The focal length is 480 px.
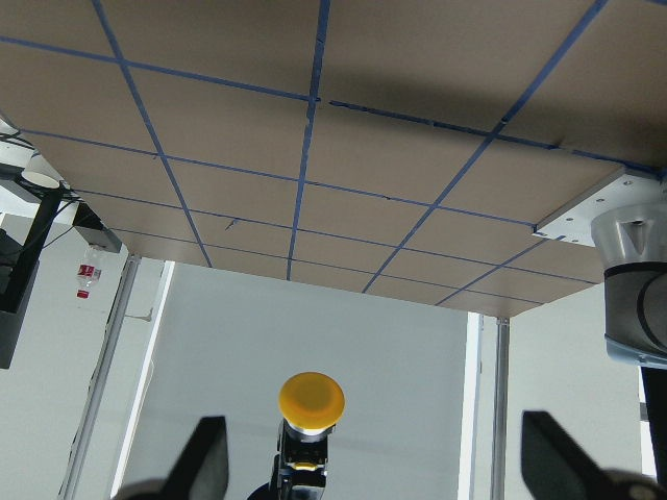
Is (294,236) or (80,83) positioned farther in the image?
(294,236)

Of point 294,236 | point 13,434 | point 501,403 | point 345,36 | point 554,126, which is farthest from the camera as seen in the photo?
point 13,434

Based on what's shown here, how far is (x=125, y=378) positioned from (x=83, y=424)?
1.252 metres

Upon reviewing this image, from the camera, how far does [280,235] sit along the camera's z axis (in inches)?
44.53

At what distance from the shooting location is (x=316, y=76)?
57.5 cm

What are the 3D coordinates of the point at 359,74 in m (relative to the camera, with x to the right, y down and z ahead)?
(0.027, -0.203, 0.560)

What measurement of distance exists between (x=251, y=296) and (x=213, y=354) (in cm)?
36.6

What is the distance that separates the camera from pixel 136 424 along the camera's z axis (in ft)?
7.936

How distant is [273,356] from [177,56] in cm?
217.2

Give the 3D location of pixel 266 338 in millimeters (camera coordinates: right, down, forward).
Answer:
(-373, 474, 2610)

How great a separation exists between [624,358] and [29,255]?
1251 mm

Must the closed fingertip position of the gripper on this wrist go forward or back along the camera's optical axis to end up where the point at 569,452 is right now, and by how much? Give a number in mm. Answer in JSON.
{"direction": "back", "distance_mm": 42}

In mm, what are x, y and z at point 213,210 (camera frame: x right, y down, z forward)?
(-262, -84, 1037)

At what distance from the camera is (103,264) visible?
150.9 cm

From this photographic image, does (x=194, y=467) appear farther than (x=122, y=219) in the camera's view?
No

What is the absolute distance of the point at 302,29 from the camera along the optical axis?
50.7 centimetres

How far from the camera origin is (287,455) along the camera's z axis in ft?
1.063

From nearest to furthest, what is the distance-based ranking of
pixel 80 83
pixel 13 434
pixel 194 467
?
pixel 194 467, pixel 80 83, pixel 13 434

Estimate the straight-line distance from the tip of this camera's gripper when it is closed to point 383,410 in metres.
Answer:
2.555

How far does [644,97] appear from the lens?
0.530 m

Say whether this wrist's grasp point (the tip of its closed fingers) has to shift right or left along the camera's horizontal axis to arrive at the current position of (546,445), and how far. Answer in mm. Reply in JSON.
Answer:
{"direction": "right", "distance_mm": 44}

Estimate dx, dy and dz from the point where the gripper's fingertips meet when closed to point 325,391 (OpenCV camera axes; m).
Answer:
(-0.018, 0.028, 0.135)

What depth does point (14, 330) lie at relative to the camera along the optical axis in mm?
1291

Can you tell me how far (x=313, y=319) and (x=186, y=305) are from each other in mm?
688

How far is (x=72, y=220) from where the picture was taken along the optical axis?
130.8 centimetres

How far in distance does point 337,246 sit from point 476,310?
2.084ft

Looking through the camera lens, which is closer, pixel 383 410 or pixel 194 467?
pixel 194 467
